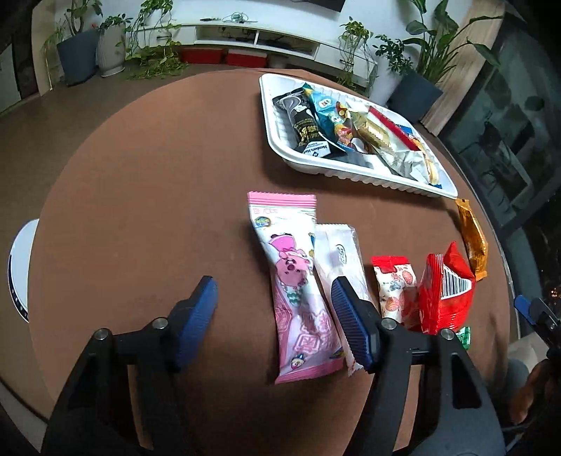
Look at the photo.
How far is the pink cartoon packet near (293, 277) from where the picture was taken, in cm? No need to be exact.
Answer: About 12 centimetres
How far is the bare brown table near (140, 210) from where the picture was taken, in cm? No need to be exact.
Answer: About 15 centimetres
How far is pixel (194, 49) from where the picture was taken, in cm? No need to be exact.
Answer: About 126 centimetres
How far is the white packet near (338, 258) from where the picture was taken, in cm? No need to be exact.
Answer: About 15 centimetres
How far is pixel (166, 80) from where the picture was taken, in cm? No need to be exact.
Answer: About 117 centimetres
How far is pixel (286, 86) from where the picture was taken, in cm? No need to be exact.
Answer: About 27 centimetres
